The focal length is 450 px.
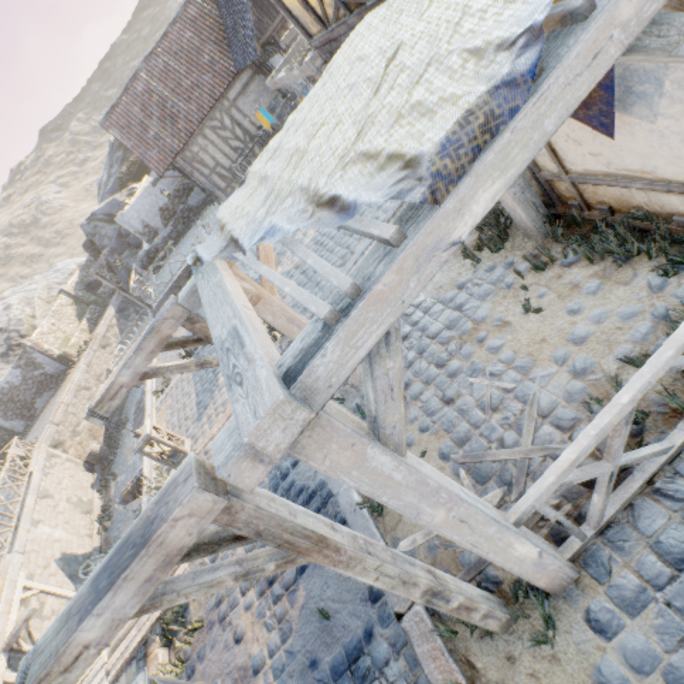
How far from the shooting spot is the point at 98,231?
34400mm

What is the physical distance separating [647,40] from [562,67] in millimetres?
492

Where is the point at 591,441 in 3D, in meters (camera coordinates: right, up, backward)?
(1.63, -0.65, -3.00)

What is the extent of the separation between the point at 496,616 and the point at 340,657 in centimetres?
189

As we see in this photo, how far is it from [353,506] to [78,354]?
101 feet

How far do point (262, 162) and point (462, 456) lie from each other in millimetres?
3479

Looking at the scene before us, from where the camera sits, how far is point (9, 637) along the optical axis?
481 inches

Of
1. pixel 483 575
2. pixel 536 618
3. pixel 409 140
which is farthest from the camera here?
pixel 483 575

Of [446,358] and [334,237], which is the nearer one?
[446,358]

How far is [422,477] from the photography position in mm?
2413

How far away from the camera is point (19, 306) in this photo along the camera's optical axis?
3824 centimetres

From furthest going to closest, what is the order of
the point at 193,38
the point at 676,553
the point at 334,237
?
the point at 193,38 > the point at 334,237 > the point at 676,553

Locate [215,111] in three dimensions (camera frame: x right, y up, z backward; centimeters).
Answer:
(-537, 975, -1928)

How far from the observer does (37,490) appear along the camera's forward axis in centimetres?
1951

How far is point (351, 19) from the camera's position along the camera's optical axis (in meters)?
5.08

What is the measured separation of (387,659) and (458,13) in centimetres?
493

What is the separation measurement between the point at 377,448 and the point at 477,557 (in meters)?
2.50

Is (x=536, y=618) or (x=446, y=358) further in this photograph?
(x=446, y=358)

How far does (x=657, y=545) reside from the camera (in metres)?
3.21

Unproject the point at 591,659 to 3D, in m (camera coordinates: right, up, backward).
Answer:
(1.71, -2.18, -3.12)

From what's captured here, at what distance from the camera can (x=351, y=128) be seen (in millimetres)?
2717

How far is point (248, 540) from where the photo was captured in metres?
2.33

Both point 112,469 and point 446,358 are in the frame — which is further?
point 112,469
